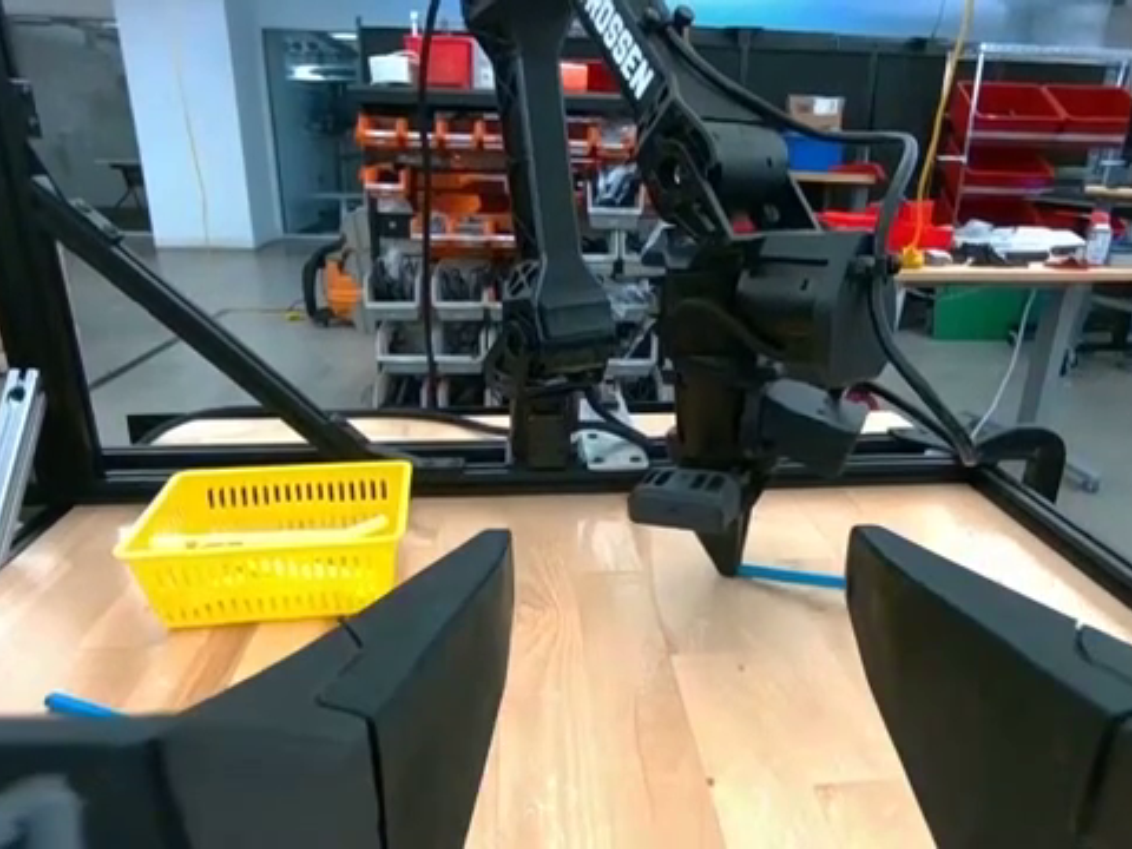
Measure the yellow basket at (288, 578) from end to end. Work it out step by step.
True size ≈ 15.1 cm
Edge pixels: (114, 553), (401, 537)
Size in pixels = √((401 - 114)² + (553 - 537)²) = 287 px
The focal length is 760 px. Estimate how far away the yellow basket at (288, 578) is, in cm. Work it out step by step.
Distance from the camera = focal length · true size / size in pixels = 760 · 15.1 / 287 = 40.0 cm
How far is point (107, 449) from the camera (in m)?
0.609
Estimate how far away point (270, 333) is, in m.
3.740
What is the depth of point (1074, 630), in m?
0.072
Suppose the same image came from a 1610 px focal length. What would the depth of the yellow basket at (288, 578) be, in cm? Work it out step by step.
Distance from the camera = focal length · true size / size in pixels = 1610 · 15.1 / 287 = 84.7 cm
